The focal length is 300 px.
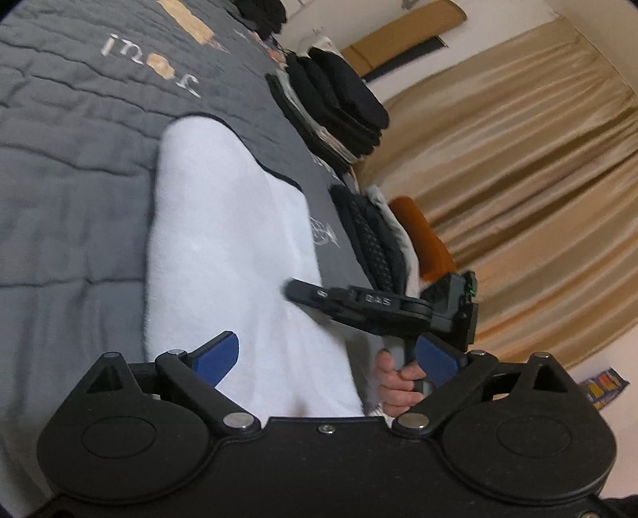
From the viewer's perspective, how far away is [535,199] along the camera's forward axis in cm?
122.6

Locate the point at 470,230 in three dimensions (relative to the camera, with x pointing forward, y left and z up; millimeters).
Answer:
(1393, -728, 163)

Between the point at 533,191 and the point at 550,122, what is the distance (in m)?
0.468

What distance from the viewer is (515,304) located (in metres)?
1.242

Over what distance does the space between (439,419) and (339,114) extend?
766 millimetres

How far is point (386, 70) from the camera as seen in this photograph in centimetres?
167.3

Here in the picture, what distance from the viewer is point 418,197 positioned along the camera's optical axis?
153.9 centimetres

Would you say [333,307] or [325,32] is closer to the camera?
[333,307]

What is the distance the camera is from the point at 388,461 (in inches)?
1.89

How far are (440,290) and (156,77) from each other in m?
0.464

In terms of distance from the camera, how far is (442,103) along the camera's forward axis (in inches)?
58.44

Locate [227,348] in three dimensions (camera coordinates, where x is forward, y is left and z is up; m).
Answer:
(0.127, 0.045, -0.039)

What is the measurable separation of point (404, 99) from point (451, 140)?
1.392 feet

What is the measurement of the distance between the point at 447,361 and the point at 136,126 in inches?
13.35

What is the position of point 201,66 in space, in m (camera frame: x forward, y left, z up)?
(0.447, 0.242, 0.378)

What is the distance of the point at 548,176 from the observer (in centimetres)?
118.9

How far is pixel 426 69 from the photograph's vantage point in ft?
5.102

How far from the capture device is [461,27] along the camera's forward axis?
1431 mm

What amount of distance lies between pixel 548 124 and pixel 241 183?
1.760 metres

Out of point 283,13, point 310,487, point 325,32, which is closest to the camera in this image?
point 310,487

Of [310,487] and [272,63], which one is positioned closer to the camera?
[310,487]

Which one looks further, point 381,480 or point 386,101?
point 386,101

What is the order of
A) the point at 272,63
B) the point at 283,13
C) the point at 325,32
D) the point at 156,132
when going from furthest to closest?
the point at 325,32 → the point at 283,13 → the point at 272,63 → the point at 156,132
